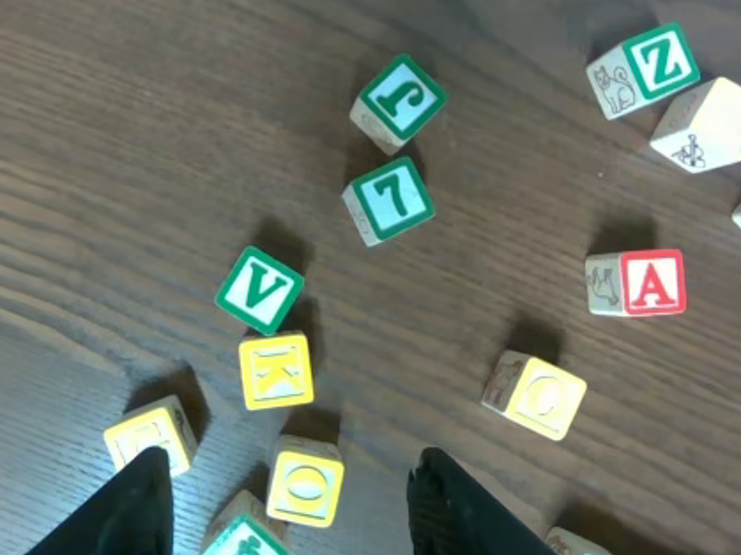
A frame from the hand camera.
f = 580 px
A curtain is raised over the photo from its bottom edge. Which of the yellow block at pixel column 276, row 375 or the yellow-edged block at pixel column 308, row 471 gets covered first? The yellow-edged block
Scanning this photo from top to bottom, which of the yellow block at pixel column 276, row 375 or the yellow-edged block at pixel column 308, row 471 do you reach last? The yellow-edged block
